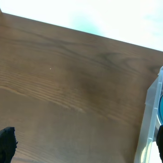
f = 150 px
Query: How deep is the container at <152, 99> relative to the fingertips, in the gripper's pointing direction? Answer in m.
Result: 0.294m.
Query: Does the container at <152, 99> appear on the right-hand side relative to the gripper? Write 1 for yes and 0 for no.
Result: 1
